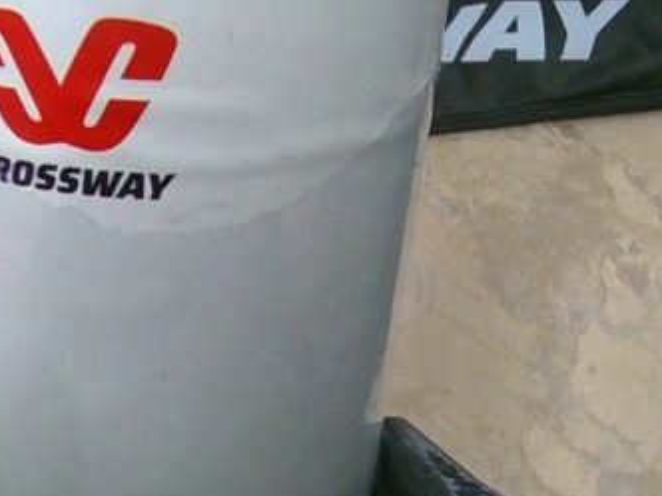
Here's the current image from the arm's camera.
- extra camera distance the surface at (539, 269) compared to the surface at (367, 242) (centimetres): 38.9
- extra camera distance the surface at (397, 206) compared to the surface at (154, 4) (centimetres): 2.5
- extra camera distance the surface at (573, 479) compared to the surface at (256, 236) (centimetres): 32.1
